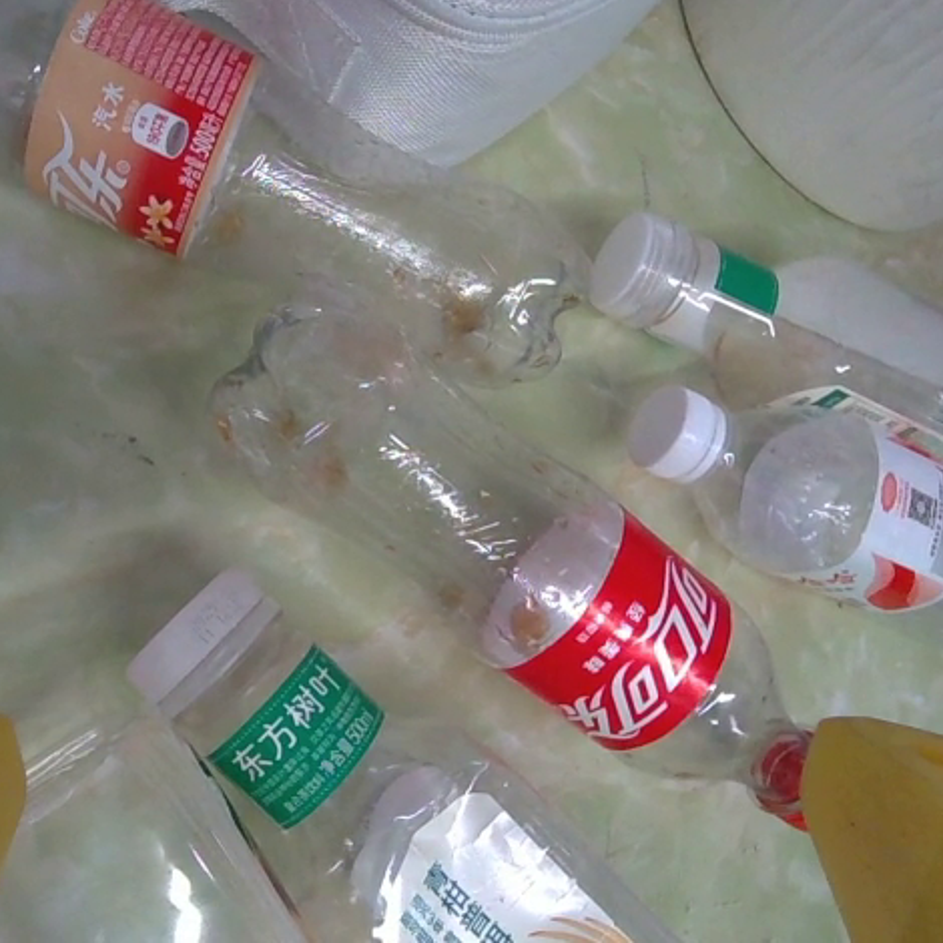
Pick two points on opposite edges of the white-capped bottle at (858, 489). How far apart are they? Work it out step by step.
Actual size ~ 6.2 cm
Edge pixels: (816, 588), (884, 430)
Size in pixels = sqrt((884 - 816)**2 + (588 - 430)**2) = 172 px
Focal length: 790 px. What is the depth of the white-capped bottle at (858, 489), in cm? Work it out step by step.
Distance from the camera = focal length * actual size / size in pixels = 790 * 6.2 / 172 = 28.5 cm
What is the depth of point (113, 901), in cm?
20.4
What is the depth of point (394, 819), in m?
0.190
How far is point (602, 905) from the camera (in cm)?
19.7
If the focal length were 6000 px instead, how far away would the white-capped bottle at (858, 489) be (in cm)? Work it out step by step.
Distance from the camera = focal length * actual size / size in pixels = 6000 * 6.2 / 172 = 216.3 cm
